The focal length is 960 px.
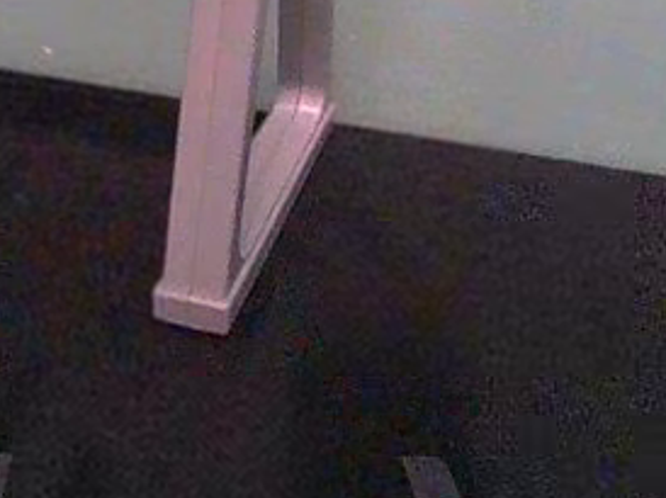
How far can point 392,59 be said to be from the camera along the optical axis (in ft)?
1.422

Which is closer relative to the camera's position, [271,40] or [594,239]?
[594,239]

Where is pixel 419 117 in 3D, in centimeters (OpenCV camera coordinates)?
(3.8, -6.0, 44.5)

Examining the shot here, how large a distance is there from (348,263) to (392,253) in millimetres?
18

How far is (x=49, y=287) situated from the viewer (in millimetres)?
312

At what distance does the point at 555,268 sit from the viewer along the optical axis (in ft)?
1.184

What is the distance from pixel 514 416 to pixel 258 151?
0.494ft

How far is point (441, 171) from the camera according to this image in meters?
0.415

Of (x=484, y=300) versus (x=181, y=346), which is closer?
(x=181, y=346)

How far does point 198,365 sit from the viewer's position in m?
0.290

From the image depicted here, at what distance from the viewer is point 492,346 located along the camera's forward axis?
317 millimetres

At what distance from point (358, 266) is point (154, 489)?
0.414 ft

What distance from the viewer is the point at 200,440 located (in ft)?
0.865

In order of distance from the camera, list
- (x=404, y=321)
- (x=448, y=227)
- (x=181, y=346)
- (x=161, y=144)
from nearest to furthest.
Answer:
(x=181, y=346) → (x=404, y=321) → (x=448, y=227) → (x=161, y=144)

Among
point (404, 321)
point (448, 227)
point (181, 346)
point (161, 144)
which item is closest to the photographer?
point (181, 346)

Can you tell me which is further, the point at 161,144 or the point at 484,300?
the point at 161,144

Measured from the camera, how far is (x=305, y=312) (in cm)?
32.0

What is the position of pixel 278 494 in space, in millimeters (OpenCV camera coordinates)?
(-15, 63, 253)

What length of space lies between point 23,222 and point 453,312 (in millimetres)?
157

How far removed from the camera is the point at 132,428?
0.864 ft

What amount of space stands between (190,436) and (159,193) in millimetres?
135

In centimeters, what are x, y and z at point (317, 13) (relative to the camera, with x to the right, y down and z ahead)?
(-0.7, -9.6, 39.0)

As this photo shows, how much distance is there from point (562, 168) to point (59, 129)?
21.8cm
